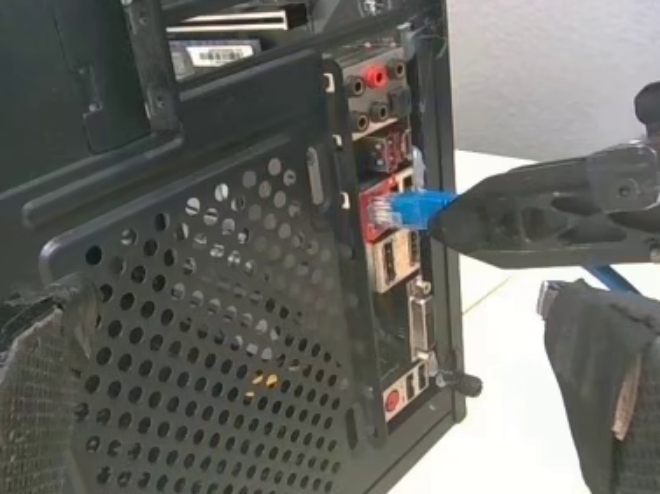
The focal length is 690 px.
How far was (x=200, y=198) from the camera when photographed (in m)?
0.189

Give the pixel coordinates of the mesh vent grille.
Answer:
[226, 382]

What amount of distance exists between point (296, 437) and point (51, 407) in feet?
0.556

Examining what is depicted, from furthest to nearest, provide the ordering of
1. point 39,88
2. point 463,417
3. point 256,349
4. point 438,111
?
point 463,417, point 438,111, point 256,349, point 39,88

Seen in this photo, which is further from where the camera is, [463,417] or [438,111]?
[463,417]

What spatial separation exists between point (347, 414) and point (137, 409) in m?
0.098

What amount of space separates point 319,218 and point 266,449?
7.9cm

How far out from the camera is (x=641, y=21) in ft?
2.060

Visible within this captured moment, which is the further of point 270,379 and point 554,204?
point 270,379

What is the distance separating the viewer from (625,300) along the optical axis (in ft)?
0.291

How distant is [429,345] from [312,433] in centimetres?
7.3

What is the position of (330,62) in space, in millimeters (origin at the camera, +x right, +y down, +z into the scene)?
(0, -58, 217)

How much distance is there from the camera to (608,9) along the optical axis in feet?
2.107

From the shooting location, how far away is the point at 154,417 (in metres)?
0.191

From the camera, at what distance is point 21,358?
0.072 meters

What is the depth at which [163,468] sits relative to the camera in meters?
0.196

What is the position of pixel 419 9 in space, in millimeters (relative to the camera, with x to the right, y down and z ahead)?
(31, -83, 244)

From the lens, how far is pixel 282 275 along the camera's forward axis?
0.721 feet
